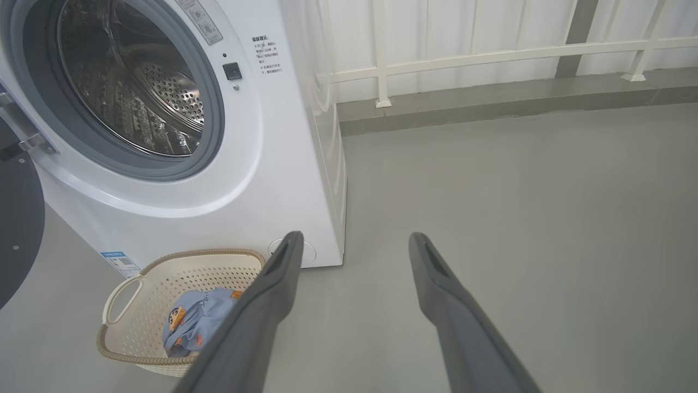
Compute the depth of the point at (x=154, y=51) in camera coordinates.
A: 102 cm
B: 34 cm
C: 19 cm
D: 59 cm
D: 59 cm
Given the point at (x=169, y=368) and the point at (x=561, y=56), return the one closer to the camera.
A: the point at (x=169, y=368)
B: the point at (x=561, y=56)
A: the point at (x=169, y=368)
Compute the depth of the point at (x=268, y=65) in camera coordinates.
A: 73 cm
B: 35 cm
B: 35 cm
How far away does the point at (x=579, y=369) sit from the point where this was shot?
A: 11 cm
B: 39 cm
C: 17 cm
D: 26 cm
B: 39 cm
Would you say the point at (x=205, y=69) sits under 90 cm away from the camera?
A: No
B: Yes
B: Yes
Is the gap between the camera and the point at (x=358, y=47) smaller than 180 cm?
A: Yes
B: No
A: Yes
